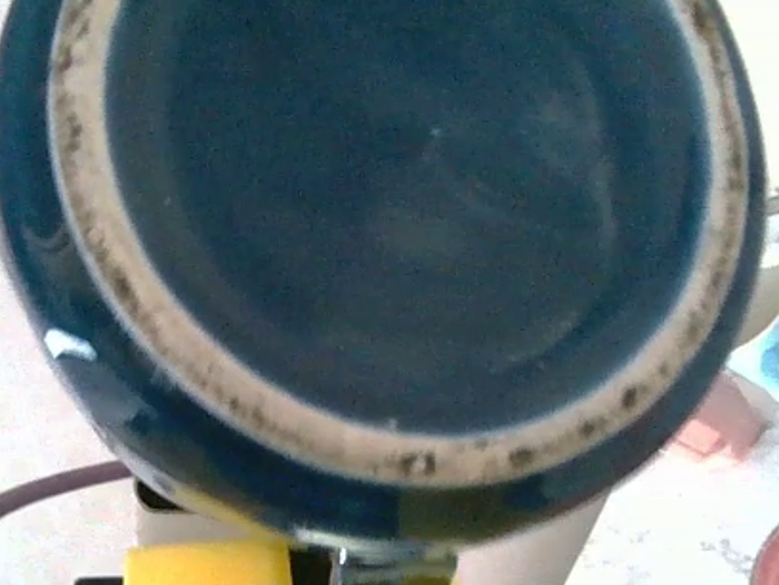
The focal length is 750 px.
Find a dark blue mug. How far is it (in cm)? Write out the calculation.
Pixel: (378, 209)
Endpoints: (42, 337), (732, 337)
Size in pixels = 732 - 42 = 690 px
Physical size ≈ 6.3 cm
Distance from the camera = focal length * physical size / size in pixels = 750 * 6.3 / 690 = 6.8 cm
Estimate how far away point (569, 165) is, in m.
0.07
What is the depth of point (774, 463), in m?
0.56
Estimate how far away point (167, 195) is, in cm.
6.3
